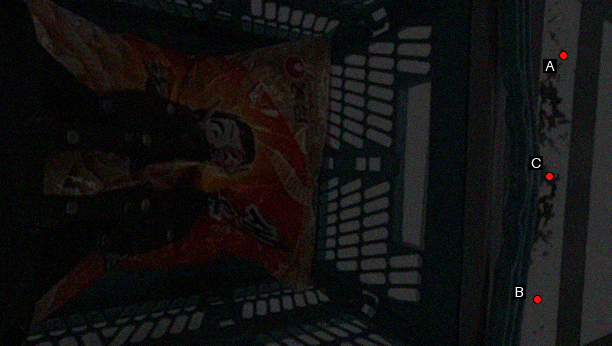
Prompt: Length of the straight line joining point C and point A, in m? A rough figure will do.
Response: approximately 0.8 m

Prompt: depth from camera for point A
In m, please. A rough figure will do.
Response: approximately 1.9 m

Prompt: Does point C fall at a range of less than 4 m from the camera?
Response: yes

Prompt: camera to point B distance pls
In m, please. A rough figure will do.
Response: approximately 1.9 m

